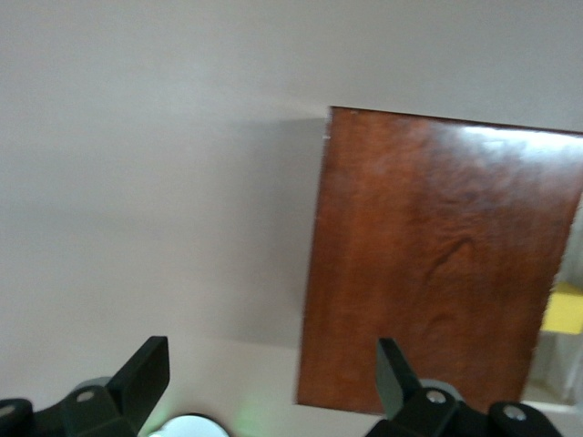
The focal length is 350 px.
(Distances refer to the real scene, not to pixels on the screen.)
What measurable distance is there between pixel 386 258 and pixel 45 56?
61.0cm

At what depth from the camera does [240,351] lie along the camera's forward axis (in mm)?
652

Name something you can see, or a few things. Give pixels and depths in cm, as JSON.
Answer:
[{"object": "yellow block", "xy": [564, 310], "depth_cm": 41.4}]

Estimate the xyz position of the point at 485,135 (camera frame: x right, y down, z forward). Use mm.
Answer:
(183, -84, 337)

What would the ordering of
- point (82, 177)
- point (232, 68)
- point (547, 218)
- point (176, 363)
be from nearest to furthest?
point (547, 218) → point (232, 68) → point (82, 177) → point (176, 363)

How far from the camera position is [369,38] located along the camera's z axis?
1.695 ft

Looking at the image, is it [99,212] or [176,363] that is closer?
[99,212]

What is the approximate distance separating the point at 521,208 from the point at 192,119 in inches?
18.47

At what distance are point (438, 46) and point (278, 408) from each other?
67.9 cm

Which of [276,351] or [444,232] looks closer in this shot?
[444,232]

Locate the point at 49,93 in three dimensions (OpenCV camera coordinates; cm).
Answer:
(-40.0, -21.1, 57.2)

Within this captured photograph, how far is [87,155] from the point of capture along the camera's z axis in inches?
23.25

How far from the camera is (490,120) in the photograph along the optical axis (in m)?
0.529

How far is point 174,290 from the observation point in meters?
0.635

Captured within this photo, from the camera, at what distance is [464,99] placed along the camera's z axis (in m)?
0.526

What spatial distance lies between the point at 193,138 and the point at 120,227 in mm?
206

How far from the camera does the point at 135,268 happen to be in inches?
24.85

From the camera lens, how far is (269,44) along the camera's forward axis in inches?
20.82
